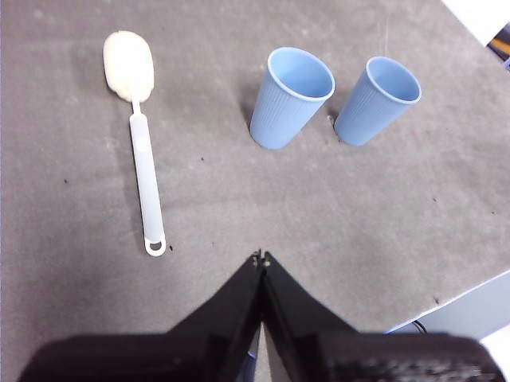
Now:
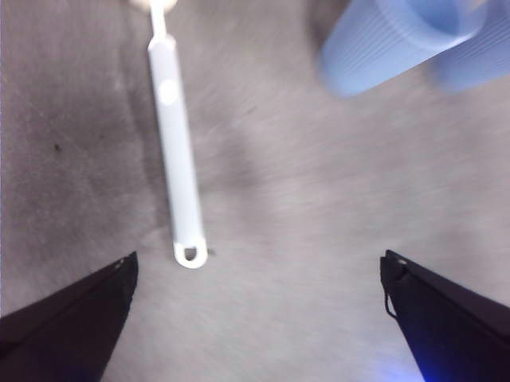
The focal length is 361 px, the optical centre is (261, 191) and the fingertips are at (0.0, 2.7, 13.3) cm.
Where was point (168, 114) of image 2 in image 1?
[142, 157]
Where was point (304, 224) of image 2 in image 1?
[242, 230]
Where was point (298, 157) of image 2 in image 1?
[237, 187]
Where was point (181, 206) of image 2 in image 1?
[149, 215]
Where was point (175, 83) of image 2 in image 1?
[148, 140]
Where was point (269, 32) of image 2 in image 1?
[215, 113]
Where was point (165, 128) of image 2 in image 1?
[140, 166]
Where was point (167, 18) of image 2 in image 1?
[143, 105]
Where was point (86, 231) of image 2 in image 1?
[82, 231]
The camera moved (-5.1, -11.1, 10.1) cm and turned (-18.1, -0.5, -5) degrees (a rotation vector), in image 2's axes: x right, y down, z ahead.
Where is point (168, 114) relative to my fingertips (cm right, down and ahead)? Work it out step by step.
Same point in image 1: (142, 157)
Lens distortion: small
Corrected for the turn = (142, 157) rotated by (18.1, 0.5, 5) degrees = (144, 23)
Shift in y = 23 - 114 = -91 px
Pixels from centre = 23 - 191 = -168 px
Depth = (focal length * move down - pixels from centre * move ahead) / shift = (361 * (-11.1) - (-168) * 10.1) / (-91) = (-4007.1 - (-1696.8)) / (-91) = -2310.3 / (-91) = 25.4 cm
Right of the camera = (x - centre x) * depth / focal length = (168 - 261) * 25.4 / 361 = -6.5 cm
Down from the camera = (y - centre y) * depth / focal length = (114 - 191) * 25.4 / 361 = -5.4 cm
From the fingertips = (right, down, depth) - fingertips = (-6.5, -5.4, 25.4) - (0.0, 2.7, 13.3) = (-6.5, -8.1, 12.1) cm
Between the fingers? no
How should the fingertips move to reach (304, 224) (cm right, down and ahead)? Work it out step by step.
Same point in image 1: (242, 230)
Lens distortion: small
Corrected for the turn = (242, 230) rotated by (18.1, 0.5, 5) degrees = (247, 113)
Shift in y = 113 - 224 = -111 px
Pixels from centre = 113 - 191 = -78 px
Depth = (focal length * move down - pixels from centre * move ahead) / shift = (361 * (-11.1) - (-78) * 10.1) / (-111) = (-4007.1 - (-787.8)) / (-111) = -3219.3 / (-111) = 29.0 cm
Right of the camera = (x - centre x) * depth / focal length = (304 - 261) * 29.0 / 361 = 3.5 cm
Down from the camera = (y - centre y) * depth / focal length = (224 - 191) * 29.0 / 361 = 2.7 cm
From the fingertips = (right, down, depth) - fingertips = (3.5, 2.7, 29.0) - (0.0, 2.7, 13.3) = (3.5, 0.0, 15.7) cm
Between the fingers? no
